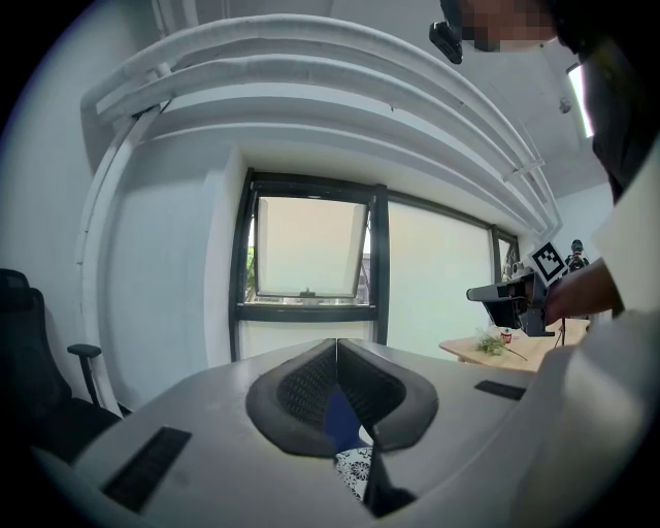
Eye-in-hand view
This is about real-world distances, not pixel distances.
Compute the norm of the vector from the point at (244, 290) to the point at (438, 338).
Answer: 1.499 m
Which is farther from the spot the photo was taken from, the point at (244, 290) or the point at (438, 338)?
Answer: the point at (438, 338)
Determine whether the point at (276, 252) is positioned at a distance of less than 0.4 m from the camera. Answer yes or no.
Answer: no
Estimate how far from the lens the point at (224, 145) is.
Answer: 0.559 m
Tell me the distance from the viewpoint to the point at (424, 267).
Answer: 1.091 m
